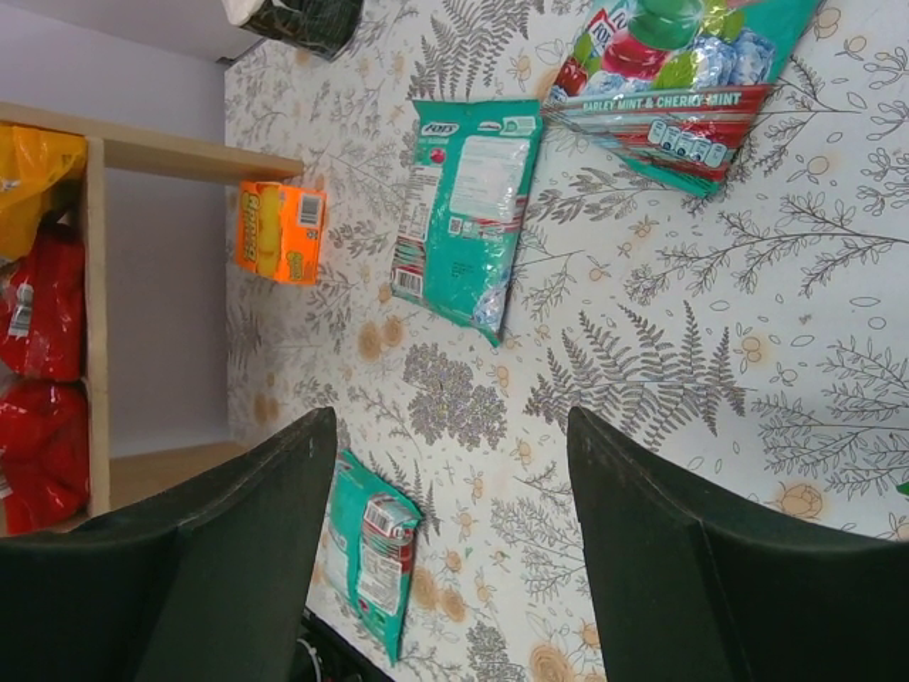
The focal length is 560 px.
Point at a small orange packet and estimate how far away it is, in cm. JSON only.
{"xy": [281, 216], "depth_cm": 59.7}
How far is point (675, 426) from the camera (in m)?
0.331
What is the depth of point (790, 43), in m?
0.268
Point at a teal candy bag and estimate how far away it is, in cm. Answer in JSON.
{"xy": [475, 155], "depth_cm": 41.1}
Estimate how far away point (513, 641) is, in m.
0.434
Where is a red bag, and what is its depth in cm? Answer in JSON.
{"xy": [43, 297], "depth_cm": 50.1}
